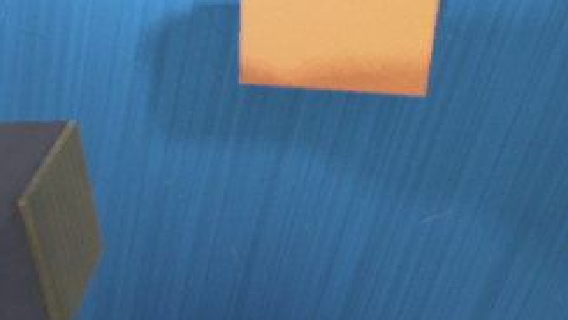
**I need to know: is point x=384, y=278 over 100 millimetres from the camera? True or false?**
True.

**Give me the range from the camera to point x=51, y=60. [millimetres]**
The camera is 159 millimetres from point x=51, y=60.

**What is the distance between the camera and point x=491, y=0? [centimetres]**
Approximately 14.6 centimetres.

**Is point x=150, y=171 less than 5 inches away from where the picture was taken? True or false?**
False.

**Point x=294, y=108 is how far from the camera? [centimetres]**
Roughly 16.1 centimetres.

